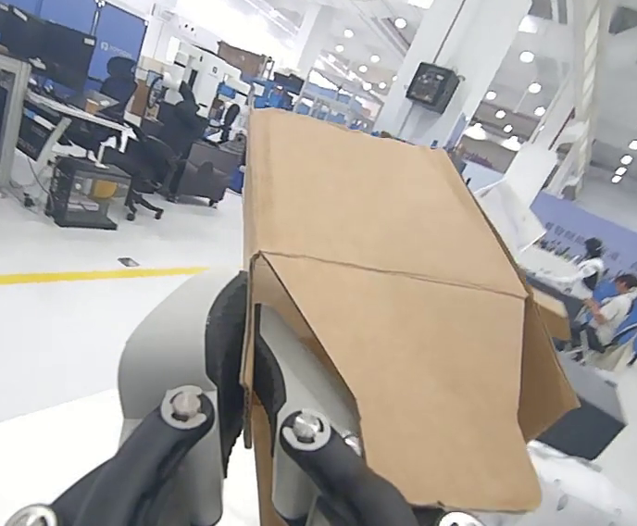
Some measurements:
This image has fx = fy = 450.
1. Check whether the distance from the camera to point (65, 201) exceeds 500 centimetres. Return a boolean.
false
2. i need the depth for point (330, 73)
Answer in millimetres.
about 7566 millimetres
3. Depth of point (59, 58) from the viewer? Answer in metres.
about 2.774 metres
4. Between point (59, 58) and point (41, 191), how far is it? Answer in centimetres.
about 89.4 centimetres
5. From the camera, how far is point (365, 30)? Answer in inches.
about 287.6 inches
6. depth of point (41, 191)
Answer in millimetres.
about 2966 millimetres
